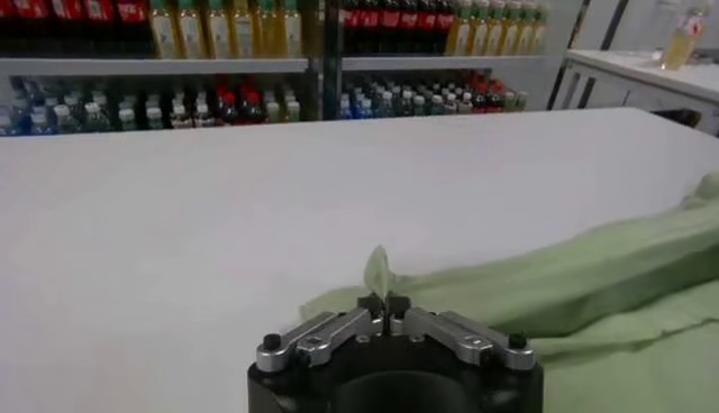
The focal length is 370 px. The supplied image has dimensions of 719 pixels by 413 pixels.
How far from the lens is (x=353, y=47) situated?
3.821 ft

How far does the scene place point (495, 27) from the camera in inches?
50.82

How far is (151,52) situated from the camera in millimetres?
973

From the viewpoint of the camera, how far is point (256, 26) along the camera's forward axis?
3.368 ft

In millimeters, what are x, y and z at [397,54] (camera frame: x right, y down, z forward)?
(113, -515, 1216)

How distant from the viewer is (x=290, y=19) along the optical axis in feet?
3.40

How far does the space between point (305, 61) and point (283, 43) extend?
0.253 feet

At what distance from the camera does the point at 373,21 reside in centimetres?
113.9

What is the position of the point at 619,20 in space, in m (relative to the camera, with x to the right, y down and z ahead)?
(1.534, -1.131, 2.180)

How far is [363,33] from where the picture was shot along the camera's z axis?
3.773 feet

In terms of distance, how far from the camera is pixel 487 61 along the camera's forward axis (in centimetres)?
132.2

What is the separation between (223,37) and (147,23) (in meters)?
0.18

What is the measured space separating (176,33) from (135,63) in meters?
0.13

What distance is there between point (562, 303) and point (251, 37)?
1.05 meters

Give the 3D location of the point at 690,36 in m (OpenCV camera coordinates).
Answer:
(1.000, -0.530, 1.118)

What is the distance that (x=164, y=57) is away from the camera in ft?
3.19
